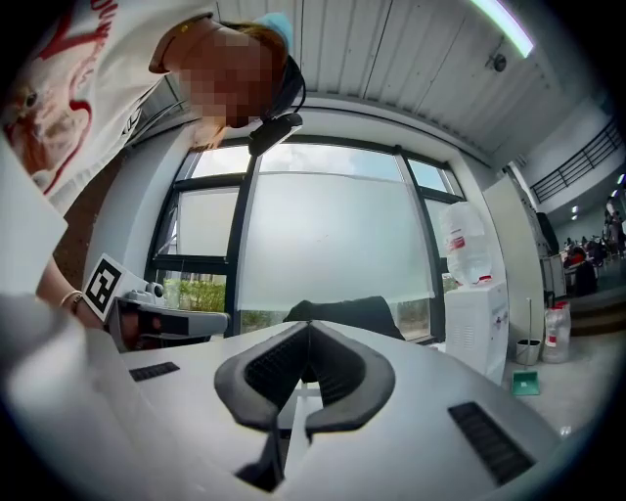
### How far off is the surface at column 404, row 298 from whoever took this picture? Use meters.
The depth at the surface at column 404, row 298 is 1.09m.

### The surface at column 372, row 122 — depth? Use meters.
The depth at the surface at column 372, row 122 is 1.28m.

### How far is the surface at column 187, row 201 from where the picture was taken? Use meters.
The photo places the surface at column 187, row 201 at a depth of 1.27m.

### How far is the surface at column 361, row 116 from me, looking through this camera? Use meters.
Relative to the camera, the surface at column 361, row 116 sits at a depth of 1.24m.

